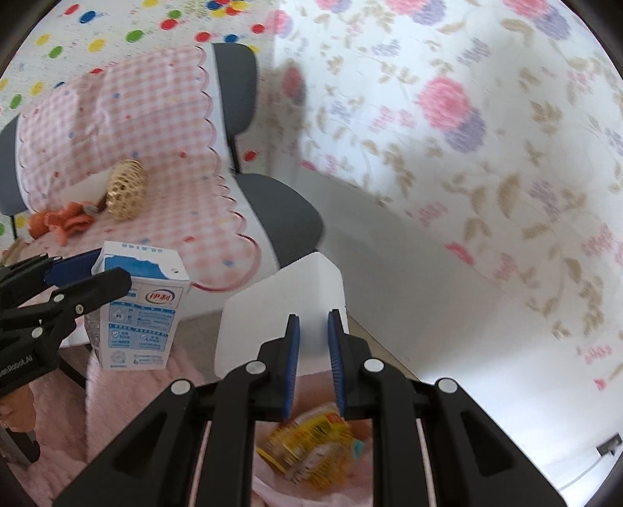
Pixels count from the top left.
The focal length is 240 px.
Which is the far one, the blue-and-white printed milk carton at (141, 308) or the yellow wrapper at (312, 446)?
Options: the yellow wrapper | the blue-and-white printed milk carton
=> the yellow wrapper
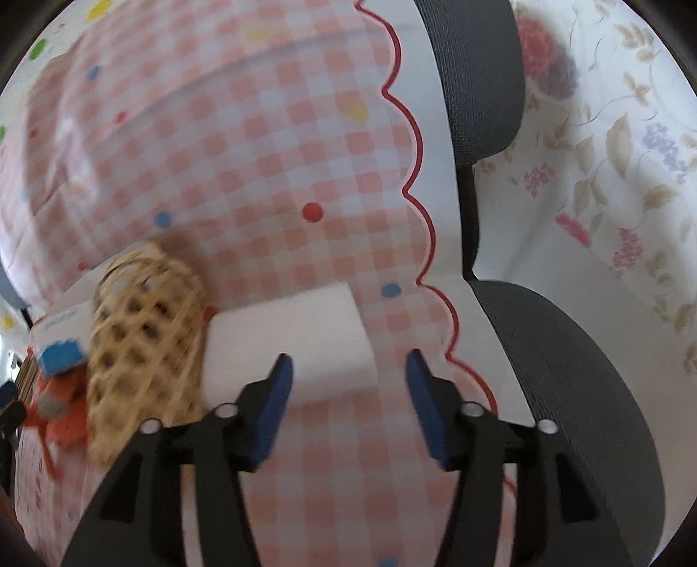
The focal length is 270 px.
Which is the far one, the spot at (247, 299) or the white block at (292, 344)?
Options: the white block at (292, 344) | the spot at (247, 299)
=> the spot at (247, 299)
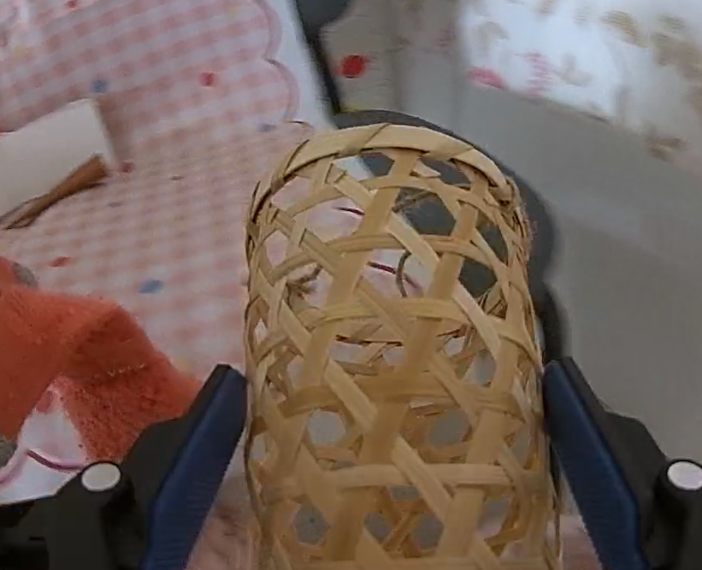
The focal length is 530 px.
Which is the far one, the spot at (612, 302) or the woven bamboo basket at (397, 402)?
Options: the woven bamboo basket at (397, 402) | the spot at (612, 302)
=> the spot at (612, 302)
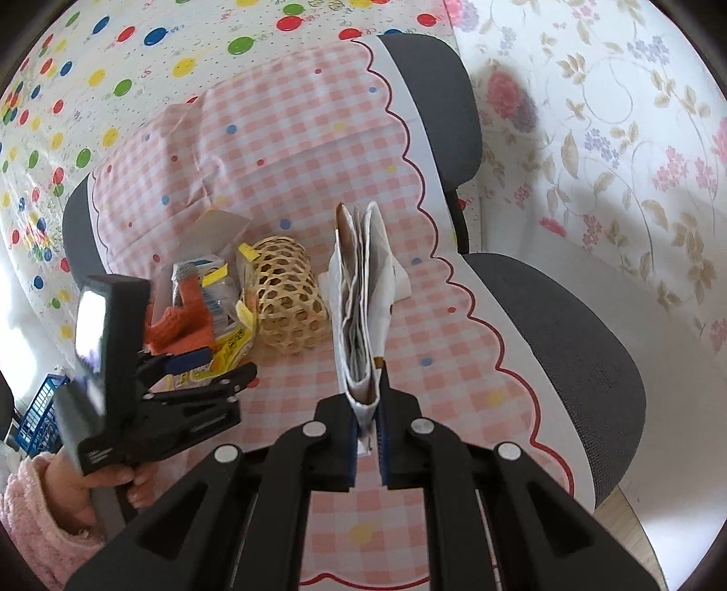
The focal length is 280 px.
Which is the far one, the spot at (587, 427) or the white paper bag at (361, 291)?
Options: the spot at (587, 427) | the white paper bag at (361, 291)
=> the spot at (587, 427)
